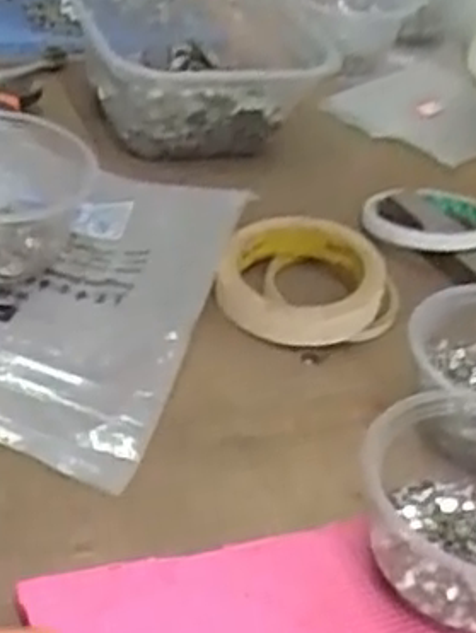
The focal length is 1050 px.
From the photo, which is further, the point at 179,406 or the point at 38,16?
the point at 38,16

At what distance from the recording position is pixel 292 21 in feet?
2.837

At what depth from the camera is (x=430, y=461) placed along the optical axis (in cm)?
52.3

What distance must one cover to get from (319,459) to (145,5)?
0.453 meters

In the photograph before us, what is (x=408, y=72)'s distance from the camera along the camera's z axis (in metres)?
0.916

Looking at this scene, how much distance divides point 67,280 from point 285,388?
14.3 cm

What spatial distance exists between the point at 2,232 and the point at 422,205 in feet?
0.992

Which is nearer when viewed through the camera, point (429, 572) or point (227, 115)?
point (429, 572)

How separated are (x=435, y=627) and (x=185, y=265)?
0.257 meters

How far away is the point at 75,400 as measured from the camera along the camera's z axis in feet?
1.778

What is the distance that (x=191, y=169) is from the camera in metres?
0.748

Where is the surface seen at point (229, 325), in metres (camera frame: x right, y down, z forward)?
(-0.005, 0.005, 0.617)

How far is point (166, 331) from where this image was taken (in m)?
0.575

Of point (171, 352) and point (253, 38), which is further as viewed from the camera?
point (253, 38)

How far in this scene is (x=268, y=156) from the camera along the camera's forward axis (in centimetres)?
77.5

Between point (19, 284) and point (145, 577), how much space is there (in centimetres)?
21.9

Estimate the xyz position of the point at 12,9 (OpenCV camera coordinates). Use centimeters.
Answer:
(-18.6, -25.3, 86.9)

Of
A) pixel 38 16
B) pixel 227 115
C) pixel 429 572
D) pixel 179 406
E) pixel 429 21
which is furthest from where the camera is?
pixel 429 21

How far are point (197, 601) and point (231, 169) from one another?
0.391 metres

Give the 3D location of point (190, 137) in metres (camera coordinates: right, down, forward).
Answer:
(-0.034, -0.123, 0.731)

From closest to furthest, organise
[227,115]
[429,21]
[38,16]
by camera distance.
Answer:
[227,115] < [38,16] < [429,21]

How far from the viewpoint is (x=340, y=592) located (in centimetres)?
46.4

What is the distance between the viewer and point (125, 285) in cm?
61.3
